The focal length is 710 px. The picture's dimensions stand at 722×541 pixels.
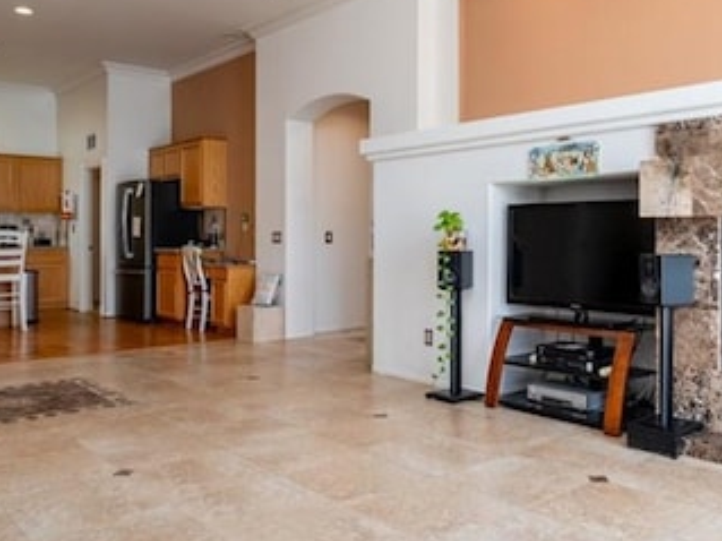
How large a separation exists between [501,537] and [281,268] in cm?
564

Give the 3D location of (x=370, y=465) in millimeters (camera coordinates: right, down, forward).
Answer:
(60, 978, 3651)

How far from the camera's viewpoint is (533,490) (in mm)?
3226

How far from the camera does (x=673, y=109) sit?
380 centimetres

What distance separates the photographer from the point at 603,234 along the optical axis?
14.2 ft

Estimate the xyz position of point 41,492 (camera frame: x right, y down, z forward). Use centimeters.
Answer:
(-142, 99, 340)

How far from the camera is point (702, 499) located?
3.04m

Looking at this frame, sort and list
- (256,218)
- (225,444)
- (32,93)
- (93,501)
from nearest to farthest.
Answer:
(93,501) → (225,444) → (256,218) → (32,93)

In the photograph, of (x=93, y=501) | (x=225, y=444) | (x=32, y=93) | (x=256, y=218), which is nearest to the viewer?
(x=93, y=501)

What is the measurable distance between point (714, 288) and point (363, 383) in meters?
2.79

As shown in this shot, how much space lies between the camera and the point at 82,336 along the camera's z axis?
27.4 feet

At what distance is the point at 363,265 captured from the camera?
9011 mm

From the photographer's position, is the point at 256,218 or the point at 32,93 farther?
the point at 32,93

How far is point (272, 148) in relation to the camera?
8.12 m

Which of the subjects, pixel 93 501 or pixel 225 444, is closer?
pixel 93 501

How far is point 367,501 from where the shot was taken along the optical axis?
316cm

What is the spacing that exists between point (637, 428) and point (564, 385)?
0.84 m

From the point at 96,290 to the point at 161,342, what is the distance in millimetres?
3548

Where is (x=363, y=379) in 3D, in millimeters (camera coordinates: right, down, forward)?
(39, 867, 5792)

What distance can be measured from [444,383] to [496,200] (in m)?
1.45

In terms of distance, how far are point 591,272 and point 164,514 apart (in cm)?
280

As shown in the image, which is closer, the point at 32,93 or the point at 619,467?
the point at 619,467

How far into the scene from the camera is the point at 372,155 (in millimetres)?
5934
